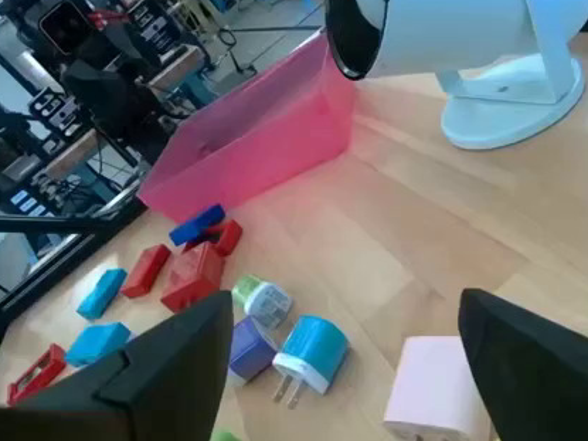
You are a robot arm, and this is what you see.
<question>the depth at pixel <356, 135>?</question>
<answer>It's about 46.9 centimetres away.</answer>
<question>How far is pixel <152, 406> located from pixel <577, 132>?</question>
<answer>Around 31.2 centimetres, point to point.</answer>
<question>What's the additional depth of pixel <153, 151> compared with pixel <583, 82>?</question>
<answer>Roughly 36.8 centimetres.</answer>
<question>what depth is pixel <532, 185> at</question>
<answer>Estimated at 27.9 centimetres.</answer>
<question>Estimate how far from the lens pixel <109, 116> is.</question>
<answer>That's 62.9 centimetres.</answer>
